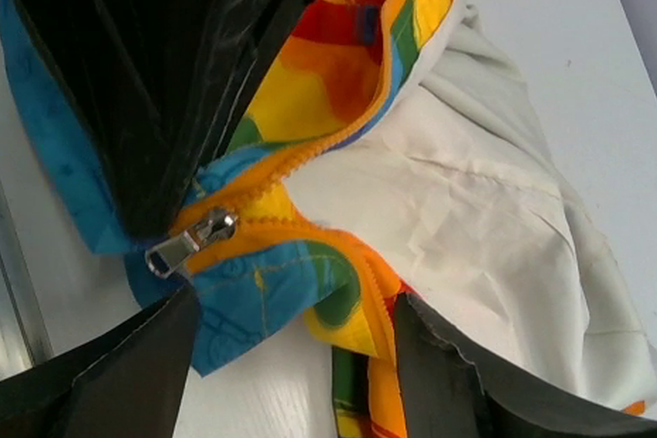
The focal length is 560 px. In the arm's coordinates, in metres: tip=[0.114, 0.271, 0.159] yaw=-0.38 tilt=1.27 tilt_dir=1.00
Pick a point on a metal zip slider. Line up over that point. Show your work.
Metal zip slider: at (166, 259)
Spot straight below the gripper: (271, 311)
Gap right in the image ≈ -0.026 m
Gap up in the image ≈ 0.016 m
Image right, in the arm's axes = (cos(yaw), sin(yaw)) = (cos(-0.38), sin(-0.38)) = (0.929, -0.371)
Image up, in the arm's axes = (-sin(yaw), cos(yaw)) = (0.371, 0.929)
Move = gap right × image right + gap up × image up = -0.026 × (0.929, -0.371) + 0.016 × (0.371, 0.929) = (-0.018, 0.025) m
Target = tip + move = (0.114, 0.271) + (-0.018, 0.025) = (0.096, 0.296) m
Length of the move = √((-0.018)² + 0.025²) = 0.031 m
Lined up already (within 0.02 m)? 0.031 ≥ 0.02, so no
